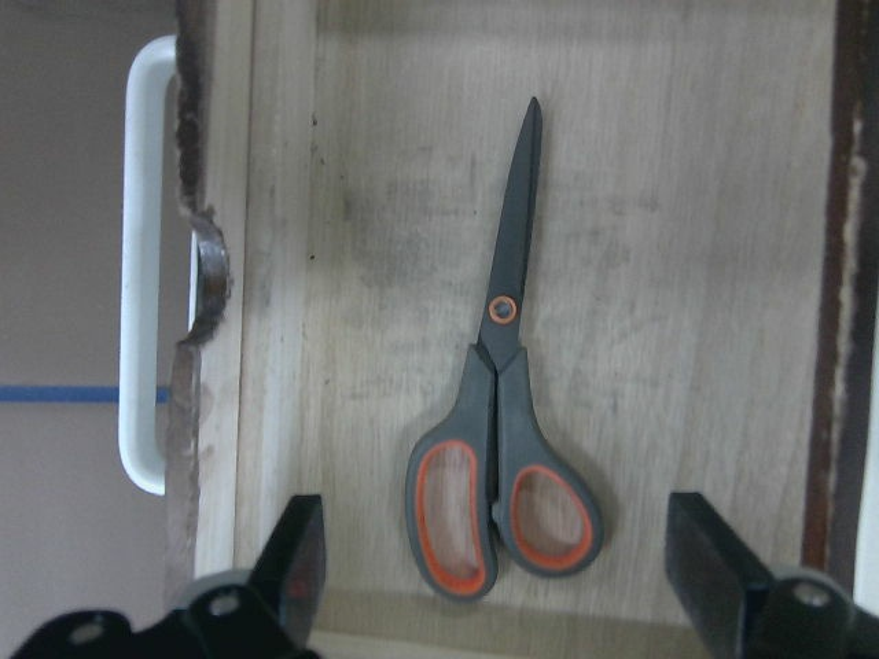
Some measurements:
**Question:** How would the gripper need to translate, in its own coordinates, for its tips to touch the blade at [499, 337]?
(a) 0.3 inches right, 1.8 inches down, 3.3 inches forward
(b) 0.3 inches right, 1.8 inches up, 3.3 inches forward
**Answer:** b

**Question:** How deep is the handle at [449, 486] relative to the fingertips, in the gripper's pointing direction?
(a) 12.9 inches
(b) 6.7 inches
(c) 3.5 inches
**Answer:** c

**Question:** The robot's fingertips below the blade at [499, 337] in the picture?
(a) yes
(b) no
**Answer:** a

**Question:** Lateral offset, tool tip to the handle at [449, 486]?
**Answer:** 0.4 inches left

